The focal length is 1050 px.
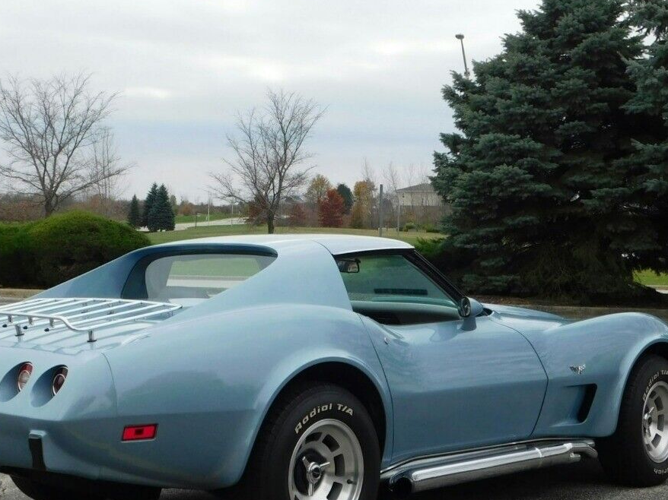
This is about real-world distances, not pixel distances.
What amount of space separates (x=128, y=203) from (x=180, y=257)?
50.4 metres

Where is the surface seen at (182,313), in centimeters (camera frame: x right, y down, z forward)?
(-63, 27, 438)

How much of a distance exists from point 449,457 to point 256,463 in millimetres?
1224

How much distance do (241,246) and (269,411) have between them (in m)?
1.07

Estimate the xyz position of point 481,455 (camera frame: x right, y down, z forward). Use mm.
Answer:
(726, 1011, 5218)

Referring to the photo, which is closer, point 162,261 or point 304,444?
point 304,444

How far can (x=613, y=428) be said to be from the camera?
581cm

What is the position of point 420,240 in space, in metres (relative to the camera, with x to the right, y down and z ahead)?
(2.02, -0.23, 24.73)

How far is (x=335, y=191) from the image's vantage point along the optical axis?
56.5 m

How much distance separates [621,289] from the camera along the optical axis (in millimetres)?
20294

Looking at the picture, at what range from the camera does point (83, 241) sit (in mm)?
21363

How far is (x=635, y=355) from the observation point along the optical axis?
5.96 m

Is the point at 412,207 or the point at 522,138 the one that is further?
the point at 412,207

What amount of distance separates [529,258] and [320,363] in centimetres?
1727

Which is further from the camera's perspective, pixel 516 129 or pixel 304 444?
pixel 516 129

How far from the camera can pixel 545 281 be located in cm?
2068

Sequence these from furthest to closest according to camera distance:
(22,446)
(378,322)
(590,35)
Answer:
(590,35) > (378,322) > (22,446)

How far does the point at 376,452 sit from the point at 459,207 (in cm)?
1650

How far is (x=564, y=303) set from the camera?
20.4 metres

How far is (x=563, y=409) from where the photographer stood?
18.7 feet

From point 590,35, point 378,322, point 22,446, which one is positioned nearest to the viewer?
point 22,446

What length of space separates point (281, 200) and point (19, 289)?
1670 cm

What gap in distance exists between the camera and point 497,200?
20.4 m
